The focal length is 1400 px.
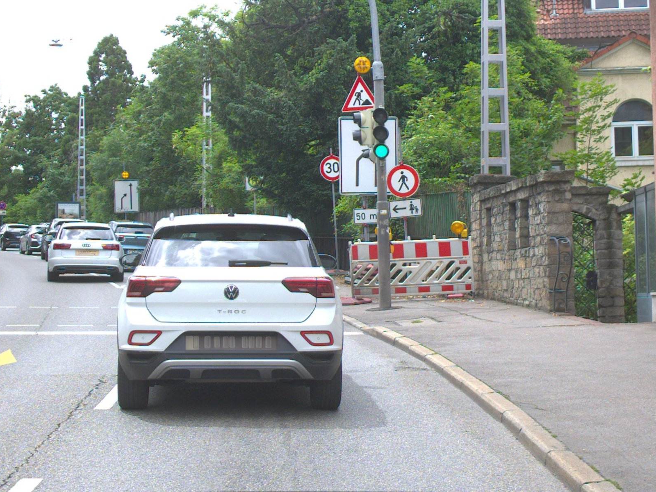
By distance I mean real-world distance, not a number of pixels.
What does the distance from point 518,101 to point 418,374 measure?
662 inches

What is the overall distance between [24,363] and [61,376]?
1.35 m

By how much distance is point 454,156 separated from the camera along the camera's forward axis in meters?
30.3

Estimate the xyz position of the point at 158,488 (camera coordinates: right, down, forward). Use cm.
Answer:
(-101, 143, 836)

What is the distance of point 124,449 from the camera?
382 inches

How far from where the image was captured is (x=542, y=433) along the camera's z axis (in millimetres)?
9857

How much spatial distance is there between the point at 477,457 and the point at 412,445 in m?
0.74

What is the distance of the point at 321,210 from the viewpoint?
3619cm

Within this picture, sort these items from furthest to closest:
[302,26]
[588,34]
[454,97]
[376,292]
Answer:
1. [588,34]
2. [302,26]
3. [454,97]
4. [376,292]

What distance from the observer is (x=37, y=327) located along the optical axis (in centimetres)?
2025

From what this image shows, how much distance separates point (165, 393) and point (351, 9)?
25.3 meters

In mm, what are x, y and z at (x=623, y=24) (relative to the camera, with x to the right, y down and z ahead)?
(8494, -6331, 40527)

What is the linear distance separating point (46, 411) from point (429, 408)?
126 inches

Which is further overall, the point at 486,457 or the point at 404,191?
the point at 404,191

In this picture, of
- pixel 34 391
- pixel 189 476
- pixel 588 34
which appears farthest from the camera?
pixel 588 34

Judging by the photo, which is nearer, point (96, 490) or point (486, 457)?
point (96, 490)

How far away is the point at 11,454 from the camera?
9.52m

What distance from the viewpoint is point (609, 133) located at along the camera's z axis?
31917 mm

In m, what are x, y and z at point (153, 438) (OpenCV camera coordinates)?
(-1.27, 1.40, 10.28)

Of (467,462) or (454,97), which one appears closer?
(467,462)

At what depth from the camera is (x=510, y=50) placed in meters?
29.7

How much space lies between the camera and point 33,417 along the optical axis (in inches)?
445

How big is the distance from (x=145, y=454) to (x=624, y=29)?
33076mm
